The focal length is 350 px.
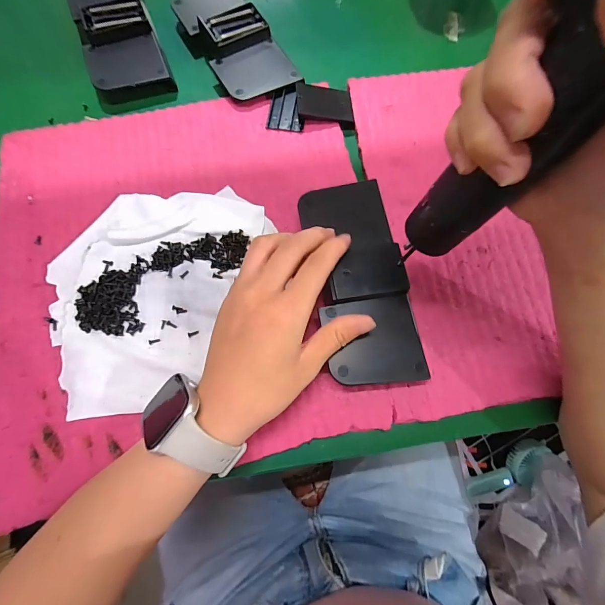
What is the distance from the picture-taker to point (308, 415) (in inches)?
10.25

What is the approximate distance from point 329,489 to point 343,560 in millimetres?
130

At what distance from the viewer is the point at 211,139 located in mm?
328

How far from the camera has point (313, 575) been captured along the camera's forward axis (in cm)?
34.5

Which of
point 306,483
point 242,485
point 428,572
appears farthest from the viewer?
point 306,483

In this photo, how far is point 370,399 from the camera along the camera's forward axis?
0.862 ft

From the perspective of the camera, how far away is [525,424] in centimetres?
26.8

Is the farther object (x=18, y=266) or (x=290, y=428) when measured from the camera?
(x=18, y=266)

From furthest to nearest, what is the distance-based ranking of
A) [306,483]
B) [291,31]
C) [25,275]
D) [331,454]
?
[306,483] → [291,31] → [25,275] → [331,454]

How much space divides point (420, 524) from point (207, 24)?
594 millimetres

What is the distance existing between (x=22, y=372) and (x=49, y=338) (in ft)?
0.102

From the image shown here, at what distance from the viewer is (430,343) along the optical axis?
276 millimetres

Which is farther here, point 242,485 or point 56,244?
point 242,485

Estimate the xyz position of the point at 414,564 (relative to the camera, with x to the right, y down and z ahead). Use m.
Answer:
(0.114, 0.266, 0.356)

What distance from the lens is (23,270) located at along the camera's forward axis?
0.289 metres

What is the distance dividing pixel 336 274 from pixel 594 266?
5.78 inches

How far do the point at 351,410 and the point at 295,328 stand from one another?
0.092m

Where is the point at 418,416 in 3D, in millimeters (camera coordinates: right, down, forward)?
(87, 85, 259)

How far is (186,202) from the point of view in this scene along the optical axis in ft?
0.989

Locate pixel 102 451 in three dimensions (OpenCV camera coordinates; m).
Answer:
(-0.144, 0.107, 0.255)

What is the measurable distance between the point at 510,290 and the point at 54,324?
365 millimetres

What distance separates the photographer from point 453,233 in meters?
0.200

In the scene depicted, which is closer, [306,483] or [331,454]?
[331,454]
